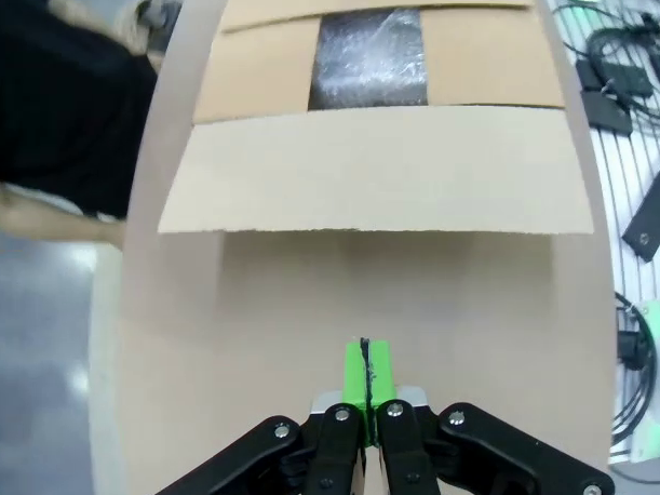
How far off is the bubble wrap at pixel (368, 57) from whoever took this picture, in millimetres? 337mm
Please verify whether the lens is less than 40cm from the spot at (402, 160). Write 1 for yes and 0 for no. 1
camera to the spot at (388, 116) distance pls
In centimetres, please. 31.0cm
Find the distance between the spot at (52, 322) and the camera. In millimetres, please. 1638mm
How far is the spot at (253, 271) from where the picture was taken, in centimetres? 43.0cm
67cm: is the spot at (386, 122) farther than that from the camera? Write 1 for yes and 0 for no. 0
